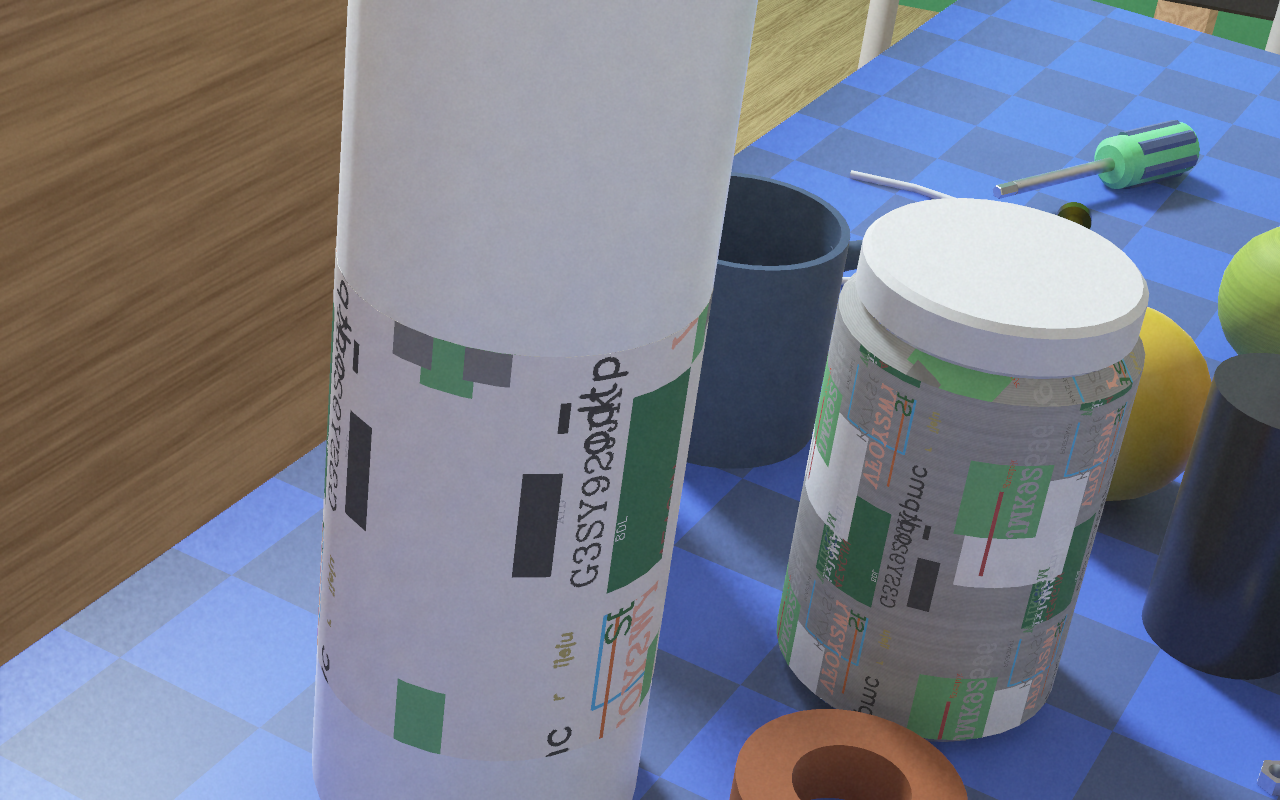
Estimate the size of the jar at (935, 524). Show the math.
Real size ~ 14.9 cm
Edges: (881, 717), (1026, 207)
Size in pixels = sqrt((1026 - 881)**2 + (717 - 207)**2) = 530 px
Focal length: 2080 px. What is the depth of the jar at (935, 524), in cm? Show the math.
Depth = focal length * real size / size in pixels = 2080 * 14.9 / 530 = 58.5 cm
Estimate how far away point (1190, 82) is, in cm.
106.9
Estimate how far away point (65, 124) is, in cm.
94.6
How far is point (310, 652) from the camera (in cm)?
59.7
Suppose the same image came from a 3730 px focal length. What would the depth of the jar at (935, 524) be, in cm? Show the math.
Depth = focal length * real size / size in pixels = 3730 * 14.9 / 530 = 104.9 cm
